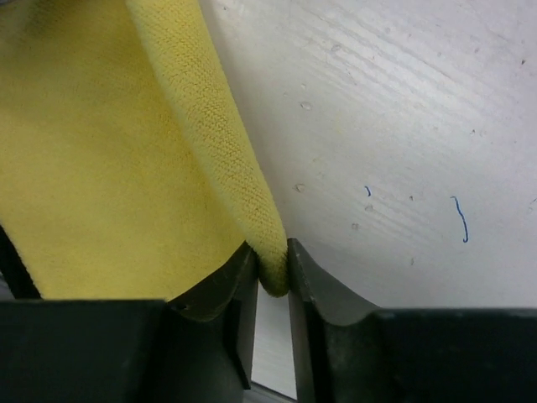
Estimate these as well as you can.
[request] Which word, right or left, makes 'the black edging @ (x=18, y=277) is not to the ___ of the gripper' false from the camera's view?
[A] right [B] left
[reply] B
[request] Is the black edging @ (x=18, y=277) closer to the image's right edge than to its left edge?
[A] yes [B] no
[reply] B
